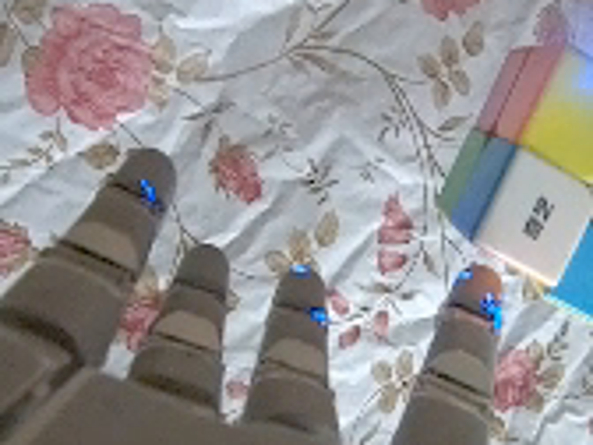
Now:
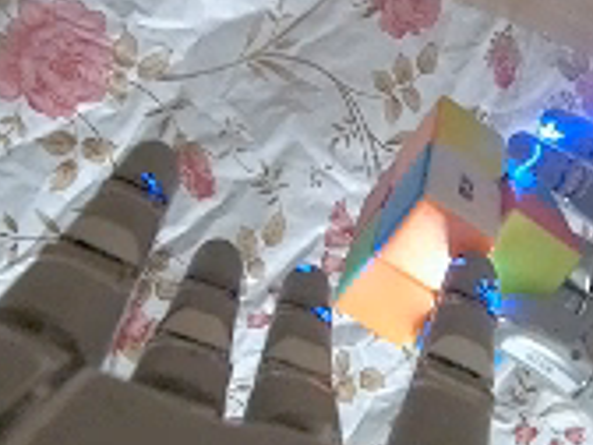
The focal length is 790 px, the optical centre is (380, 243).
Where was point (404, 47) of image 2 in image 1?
[449, 29]
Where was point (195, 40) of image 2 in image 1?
[234, 38]
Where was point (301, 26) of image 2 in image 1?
[341, 15]
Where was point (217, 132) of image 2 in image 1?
[261, 132]
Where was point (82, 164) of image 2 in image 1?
hidden
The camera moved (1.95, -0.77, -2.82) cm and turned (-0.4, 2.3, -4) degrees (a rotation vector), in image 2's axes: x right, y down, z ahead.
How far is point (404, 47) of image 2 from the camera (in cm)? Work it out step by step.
In image 1: (449, 29)
Lens distortion: small, but non-square pixels can throw off triangulation
Depth: about 62.9 cm
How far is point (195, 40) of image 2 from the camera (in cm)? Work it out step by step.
In image 1: (234, 38)
Lens distortion: small, but non-square pixels can throw off triangulation
Depth: about 57.8 cm
